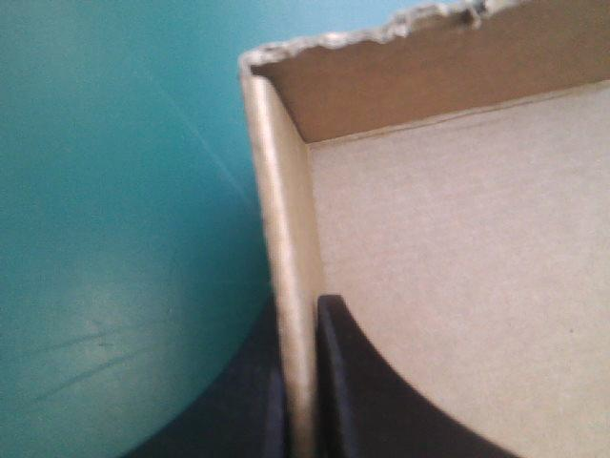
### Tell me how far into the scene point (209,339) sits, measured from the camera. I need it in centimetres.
18.0 centimetres

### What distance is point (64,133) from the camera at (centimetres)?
18.0 centimetres

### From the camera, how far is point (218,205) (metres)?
0.180 metres

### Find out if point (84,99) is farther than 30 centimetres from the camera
No

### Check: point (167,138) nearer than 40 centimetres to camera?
Yes

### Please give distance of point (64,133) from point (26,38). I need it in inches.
1.5 inches

